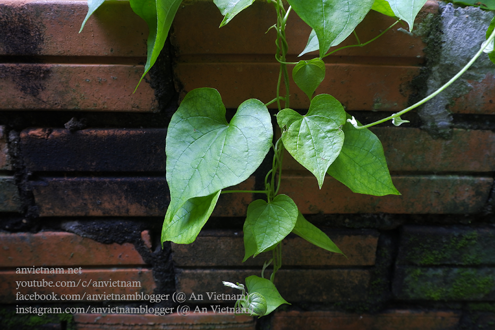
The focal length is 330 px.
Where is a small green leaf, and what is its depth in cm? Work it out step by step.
Position in the image: (314, 134)
Endpoints: (320, 94), (320, 187)
Size in pixels = 187 - 94 = 93 px
True size: about 5.7 cm
Depth = focal length * true size / size in pixels = 330 * 5.7 / 93 = 20.2 cm
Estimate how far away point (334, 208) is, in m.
0.313
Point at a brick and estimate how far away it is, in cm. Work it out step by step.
Position in the image: (338, 84)
Endpoints: (177, 75), (412, 90)
Size in pixels = sqrt((412 - 177)^2 + (90 - 75)^2) = 235 px
True size: about 20.1 cm
Depth = focal length * true size / size in pixels = 330 * 20.1 / 235 = 28.2 cm
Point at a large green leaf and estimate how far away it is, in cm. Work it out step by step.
Position in the image: (212, 145)
Endpoints: (164, 220), (257, 100)
Size in pixels = sqrt((257 - 164)^2 + (220 - 100)^2) = 152 px
True size: about 9.7 cm
Depth = focal length * true size / size in pixels = 330 * 9.7 / 152 = 21.1 cm
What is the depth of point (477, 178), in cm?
30.3
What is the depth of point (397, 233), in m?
0.328
